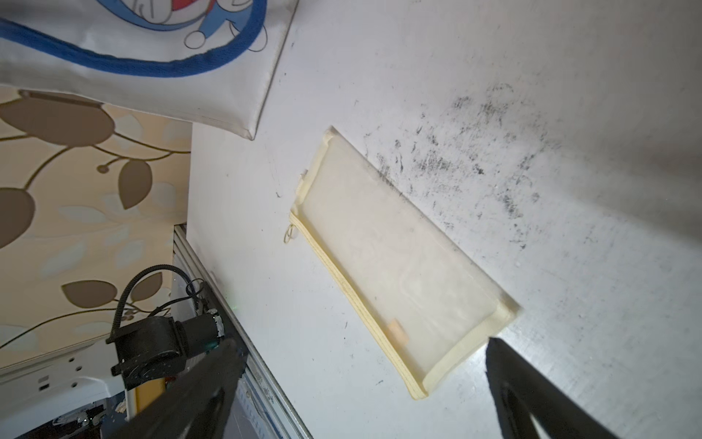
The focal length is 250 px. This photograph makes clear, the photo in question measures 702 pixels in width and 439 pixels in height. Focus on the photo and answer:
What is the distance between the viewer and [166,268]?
0.54 metres

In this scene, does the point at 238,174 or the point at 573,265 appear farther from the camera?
the point at 238,174

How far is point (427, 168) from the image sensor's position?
7.81 inches

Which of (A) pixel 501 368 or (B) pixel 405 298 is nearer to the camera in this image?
(A) pixel 501 368

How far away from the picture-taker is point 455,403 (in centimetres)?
19.9

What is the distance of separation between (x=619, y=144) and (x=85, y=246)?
86.6cm

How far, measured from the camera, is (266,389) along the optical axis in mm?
403

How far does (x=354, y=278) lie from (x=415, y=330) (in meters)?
0.08

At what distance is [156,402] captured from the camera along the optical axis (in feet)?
0.21

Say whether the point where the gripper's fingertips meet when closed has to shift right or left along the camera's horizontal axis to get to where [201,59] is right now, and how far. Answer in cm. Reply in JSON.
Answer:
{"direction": "left", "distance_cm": 14.5}

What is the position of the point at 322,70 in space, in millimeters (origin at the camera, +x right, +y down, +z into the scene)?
(-37, -146, 266)

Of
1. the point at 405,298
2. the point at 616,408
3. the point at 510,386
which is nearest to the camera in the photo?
the point at 510,386

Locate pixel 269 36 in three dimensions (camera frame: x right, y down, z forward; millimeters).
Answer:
(-105, -200, 294)

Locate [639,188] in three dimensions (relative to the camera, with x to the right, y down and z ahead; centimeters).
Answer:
(14.7, -1.3, 12.8)

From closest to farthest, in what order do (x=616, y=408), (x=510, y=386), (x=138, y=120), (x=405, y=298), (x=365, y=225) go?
(x=510, y=386), (x=616, y=408), (x=405, y=298), (x=365, y=225), (x=138, y=120)

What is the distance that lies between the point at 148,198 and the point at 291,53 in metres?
0.54

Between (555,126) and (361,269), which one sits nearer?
(555,126)

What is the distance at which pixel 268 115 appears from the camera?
0.34 meters

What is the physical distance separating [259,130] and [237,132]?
0.03 metres

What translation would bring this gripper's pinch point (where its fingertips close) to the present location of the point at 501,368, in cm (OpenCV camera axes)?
(5.1, 0.0, -0.8)

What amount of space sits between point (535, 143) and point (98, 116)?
2.336 feet

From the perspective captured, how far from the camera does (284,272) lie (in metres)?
0.35

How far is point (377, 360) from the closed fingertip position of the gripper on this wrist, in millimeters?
176

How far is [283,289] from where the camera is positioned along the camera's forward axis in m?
0.35

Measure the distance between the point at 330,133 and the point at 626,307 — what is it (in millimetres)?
251

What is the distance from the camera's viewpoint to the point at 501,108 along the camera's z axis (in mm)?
163

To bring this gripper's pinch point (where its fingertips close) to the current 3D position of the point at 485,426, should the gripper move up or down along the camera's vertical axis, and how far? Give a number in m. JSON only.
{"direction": "down", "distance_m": 0.098}
